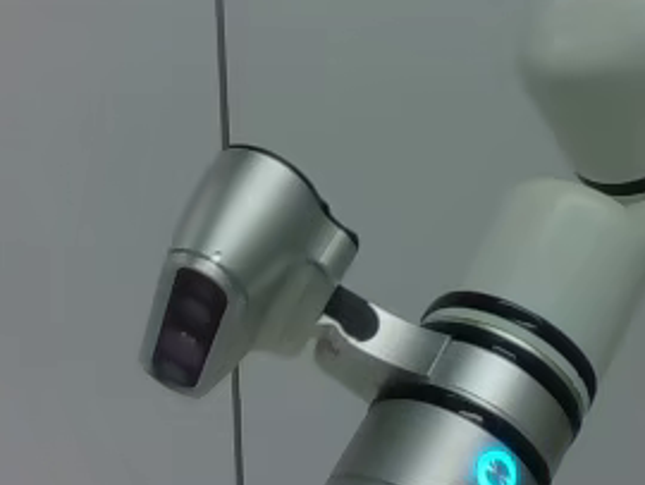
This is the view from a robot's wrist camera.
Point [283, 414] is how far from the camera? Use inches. 31.4 inches
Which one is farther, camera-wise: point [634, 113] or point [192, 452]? point [192, 452]
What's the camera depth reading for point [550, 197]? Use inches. 20.3 inches
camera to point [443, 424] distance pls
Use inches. 18.3 inches
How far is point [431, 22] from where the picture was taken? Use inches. 29.6 inches
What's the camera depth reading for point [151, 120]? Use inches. 30.8 inches
